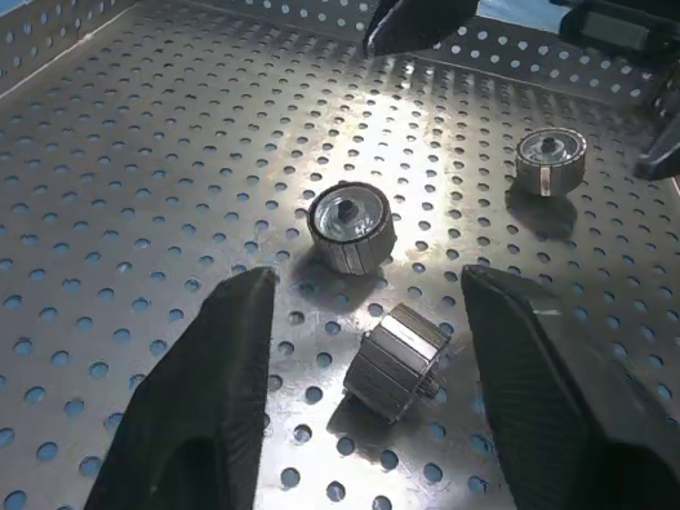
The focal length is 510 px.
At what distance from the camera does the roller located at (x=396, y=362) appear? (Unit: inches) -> The camera depth at the roller located at (x=396, y=362) is 6.2 inches.
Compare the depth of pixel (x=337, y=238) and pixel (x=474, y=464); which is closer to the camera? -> Of pixel (x=337, y=238) and pixel (x=474, y=464), nearest the camera position is pixel (x=474, y=464).
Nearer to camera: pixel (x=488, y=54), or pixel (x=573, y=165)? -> From the camera's viewpoint, the closer of pixel (x=488, y=54) and pixel (x=573, y=165) is pixel (x=573, y=165).
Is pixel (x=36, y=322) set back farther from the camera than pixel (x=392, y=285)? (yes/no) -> No.
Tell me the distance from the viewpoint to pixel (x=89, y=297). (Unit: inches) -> Pixel (x=89, y=297) is at a depth of 7.5 inches.
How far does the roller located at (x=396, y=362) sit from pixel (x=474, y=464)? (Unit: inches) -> As the crow flies, pixel (x=474, y=464) to the roller located at (x=396, y=362) is 1.9 inches.
